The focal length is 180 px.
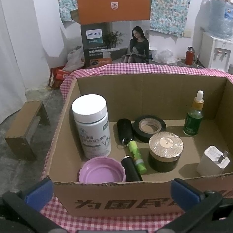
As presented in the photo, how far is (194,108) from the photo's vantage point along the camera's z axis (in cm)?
32.1

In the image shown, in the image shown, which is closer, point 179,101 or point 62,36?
point 179,101

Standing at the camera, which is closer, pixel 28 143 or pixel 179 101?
pixel 179 101

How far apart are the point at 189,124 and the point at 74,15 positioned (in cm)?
101.2

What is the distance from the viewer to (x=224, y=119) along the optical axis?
1.140 ft

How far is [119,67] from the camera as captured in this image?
1.772 ft

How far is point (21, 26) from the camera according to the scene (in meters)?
1.13

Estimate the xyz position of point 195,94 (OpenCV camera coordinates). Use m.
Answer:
(0.162, -0.047, 0.353)

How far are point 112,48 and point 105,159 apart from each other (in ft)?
3.31

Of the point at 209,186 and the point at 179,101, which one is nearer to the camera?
the point at 209,186

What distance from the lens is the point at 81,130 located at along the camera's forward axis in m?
0.28

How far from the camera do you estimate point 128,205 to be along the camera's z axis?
0.669ft

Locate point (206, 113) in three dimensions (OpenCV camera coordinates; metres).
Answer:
(0.204, -0.010, 0.382)

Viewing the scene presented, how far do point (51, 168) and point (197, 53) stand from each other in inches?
77.29

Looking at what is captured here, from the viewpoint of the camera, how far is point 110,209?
0.700 feet

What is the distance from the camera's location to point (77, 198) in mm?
191

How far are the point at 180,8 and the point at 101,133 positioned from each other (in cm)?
175.8
